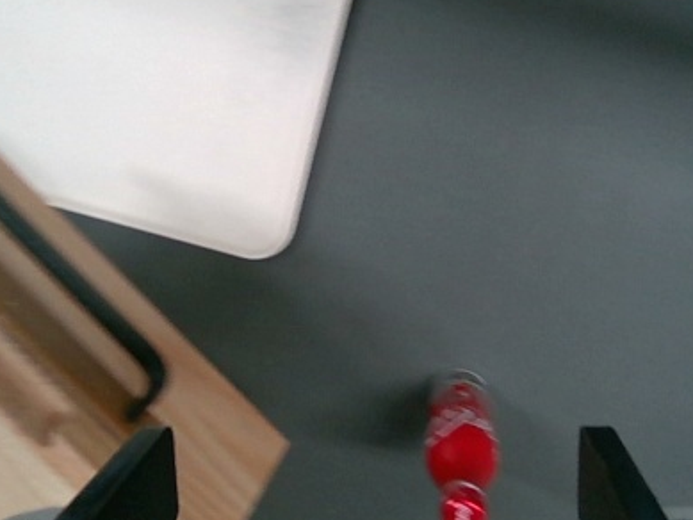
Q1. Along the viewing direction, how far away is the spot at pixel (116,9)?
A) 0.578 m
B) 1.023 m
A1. A) 0.578 m

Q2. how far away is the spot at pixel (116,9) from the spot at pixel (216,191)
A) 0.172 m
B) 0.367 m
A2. A) 0.172 m

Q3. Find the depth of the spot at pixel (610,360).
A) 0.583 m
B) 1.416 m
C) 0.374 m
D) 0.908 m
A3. A) 0.583 m

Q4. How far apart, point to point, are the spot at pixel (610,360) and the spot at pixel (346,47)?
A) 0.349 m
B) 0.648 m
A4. A) 0.349 m

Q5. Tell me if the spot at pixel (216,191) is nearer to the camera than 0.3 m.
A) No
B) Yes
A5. A) No

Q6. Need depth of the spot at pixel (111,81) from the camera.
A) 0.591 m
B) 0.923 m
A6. A) 0.591 m

